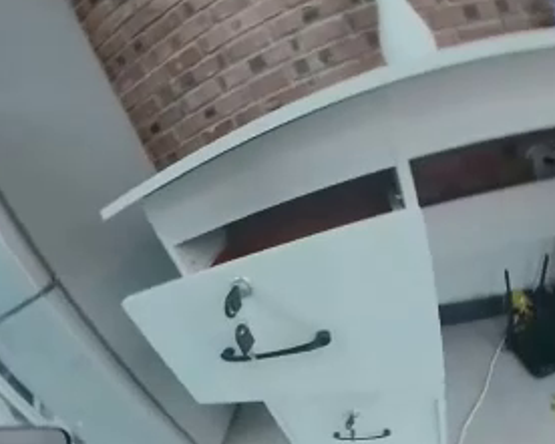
* **nearest pick (the dark curved handle seen at (322, 338), pixel (286, 39)):** dark curved handle seen at (322, 338)
* **pixel (262, 171) depth (mm):** 354
* **camera depth of pixel (135, 199) (mm):** 336
* **depth to pixel (451, 420) (mm):** 585
* **lens-to-pixel (167, 79) distance (mm):** 891
